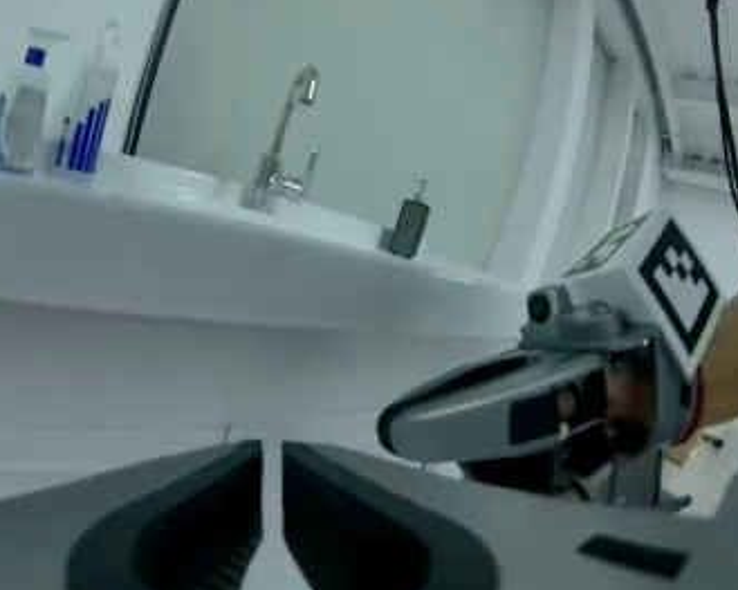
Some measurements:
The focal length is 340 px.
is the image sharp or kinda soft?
It's fairly soft and low-res, with fine details blurred.

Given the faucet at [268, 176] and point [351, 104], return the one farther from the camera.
Point [351, 104].

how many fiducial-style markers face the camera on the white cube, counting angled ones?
two

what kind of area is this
a washroom-style sink area

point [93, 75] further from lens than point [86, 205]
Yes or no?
Yes.

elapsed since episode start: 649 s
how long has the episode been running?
It's been running for 649 s.

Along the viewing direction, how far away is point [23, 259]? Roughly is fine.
86mm.

